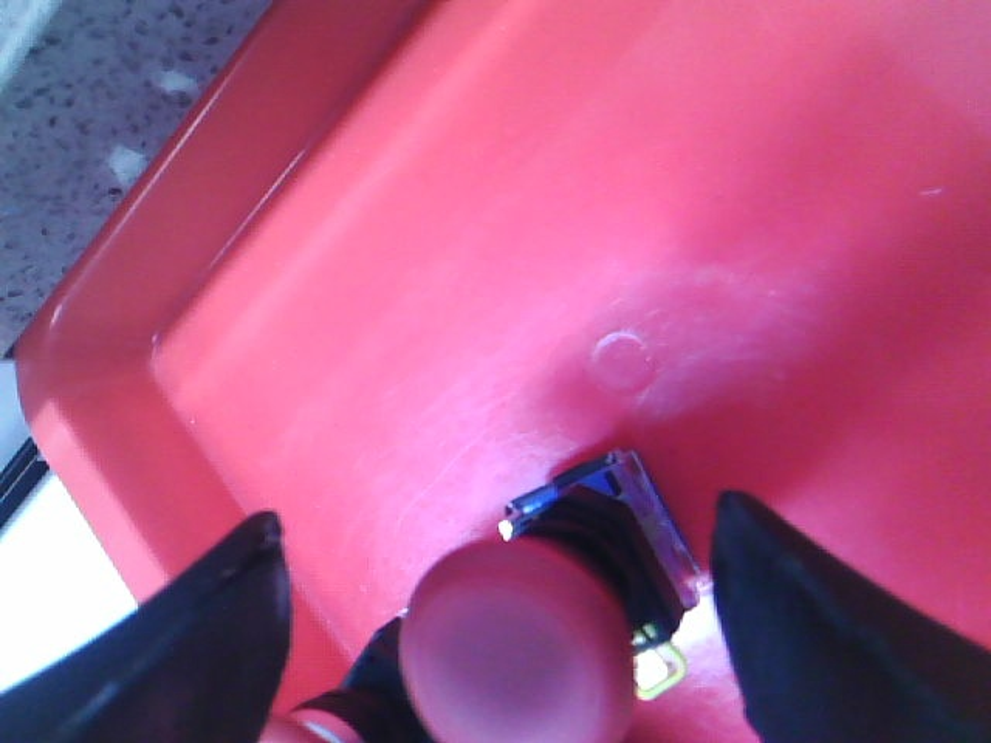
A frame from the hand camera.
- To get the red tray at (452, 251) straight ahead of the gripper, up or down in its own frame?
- up
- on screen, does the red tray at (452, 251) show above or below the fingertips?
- above
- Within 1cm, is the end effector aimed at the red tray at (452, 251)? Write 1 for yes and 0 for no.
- 0
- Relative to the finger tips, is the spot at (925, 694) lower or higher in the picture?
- lower
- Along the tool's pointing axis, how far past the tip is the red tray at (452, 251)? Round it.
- 4in
